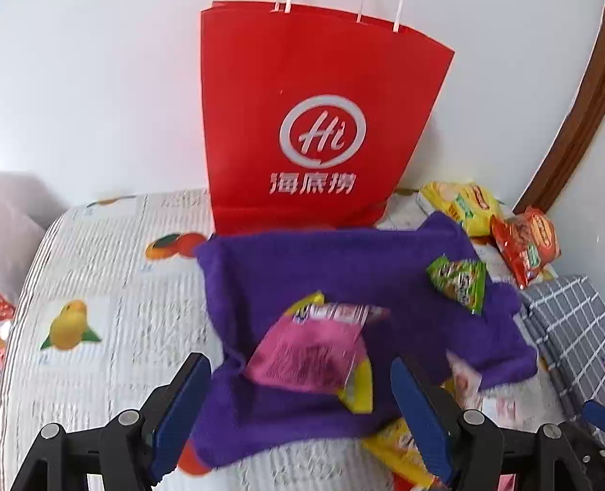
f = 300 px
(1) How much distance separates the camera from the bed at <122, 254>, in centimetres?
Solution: about 32.9 cm
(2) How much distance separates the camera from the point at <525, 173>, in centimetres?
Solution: about 53.3 cm
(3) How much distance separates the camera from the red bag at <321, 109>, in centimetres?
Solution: about 25.2 cm
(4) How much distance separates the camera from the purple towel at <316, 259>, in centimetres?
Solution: about 34.3 cm
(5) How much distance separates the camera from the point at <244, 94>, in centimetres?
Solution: about 22.9 cm
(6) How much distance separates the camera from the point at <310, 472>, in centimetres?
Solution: about 19.2 cm
